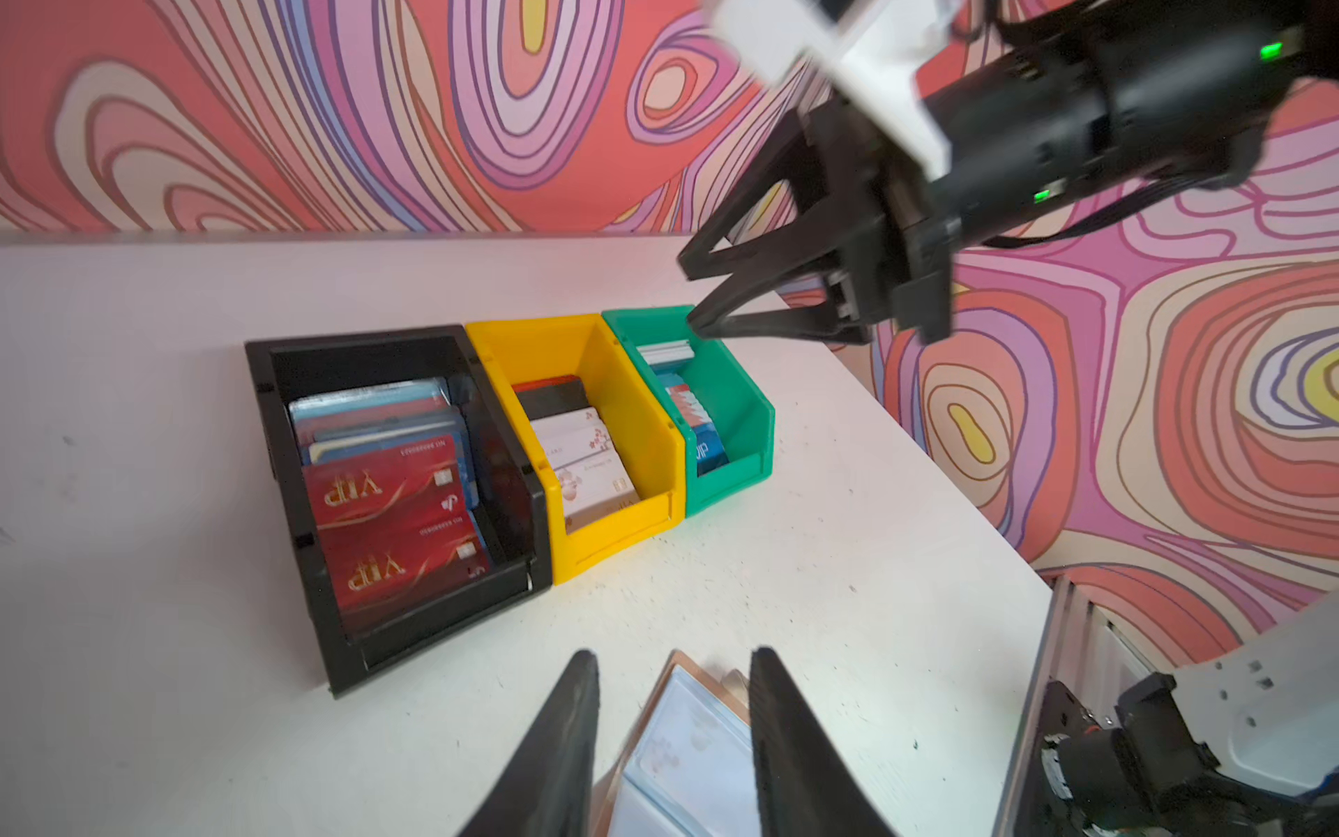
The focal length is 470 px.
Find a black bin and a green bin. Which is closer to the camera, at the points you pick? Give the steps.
Black bin: pixel (289, 363), depth ~ 28.3 cm
Green bin: pixel (731, 405), depth ~ 47.8 cm
Comparison: 28.3 < 47.8
Closer: black bin
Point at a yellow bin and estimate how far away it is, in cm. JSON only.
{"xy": [616, 535], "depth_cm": 33.7}
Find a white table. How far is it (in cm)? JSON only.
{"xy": [145, 616], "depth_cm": 23.7}
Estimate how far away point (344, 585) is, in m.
0.28
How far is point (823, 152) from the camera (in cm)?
18.8
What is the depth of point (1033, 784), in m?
0.41
